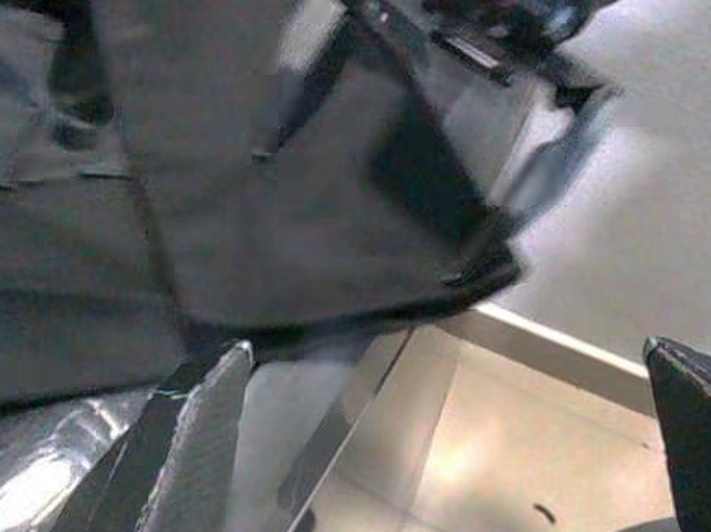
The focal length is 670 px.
How much farther the spot at (414, 23) is than the spot at (191, 500) from the camera: 16.6 cm.
As the crow flies, the spot at (422, 34) to the spot at (288, 137) is 6.3 cm.
From the lens, the spot at (578, 72) is about 21.7 cm away.
Comparing how far the spot at (90, 513) and the spot at (422, 34) are from the camera, the nearer is the spot at (90, 513).
In this image, the depth of the spot at (288, 137) is roughly 22.7 cm.
